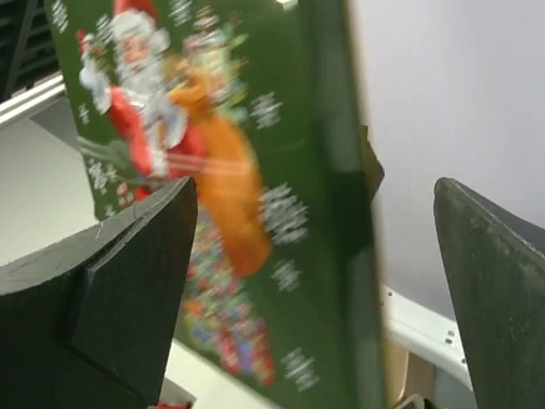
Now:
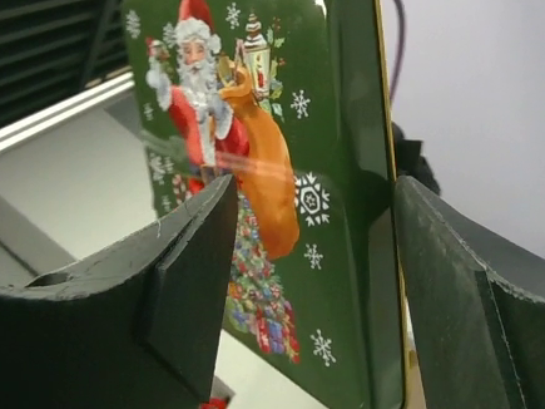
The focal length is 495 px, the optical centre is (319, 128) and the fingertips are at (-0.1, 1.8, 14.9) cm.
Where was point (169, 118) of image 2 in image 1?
[109, 121]
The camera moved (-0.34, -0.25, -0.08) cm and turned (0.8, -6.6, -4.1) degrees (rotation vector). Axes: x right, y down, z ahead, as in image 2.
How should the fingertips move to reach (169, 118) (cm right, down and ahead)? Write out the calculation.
Same point in image 1: (109, 121)
Lens distortion: small
Without the rotation = (109, 121) rotated by (-0.8, 6.6, 4.1) degrees = (174, 116)
Parallax in x = 174 - 169 = 5 px, too small to triangulate
Depth by eye ≈ 23.6 cm
Right of the camera = (x - centre x) × depth / focal length = (169 - 319) × 23.6 / 495 = -7.2 cm
Down from the camera = (y - centre y) × depth / focal length = (118 - 128) × 23.6 / 495 = -0.5 cm
Offset = (right, down, depth) - fingertips = (-7.2, -0.5, 23.6) - (-0.1, 1.8, 14.9) = (-7.1, -2.3, 8.7) cm
Would the fingertips close on that exact spot? no
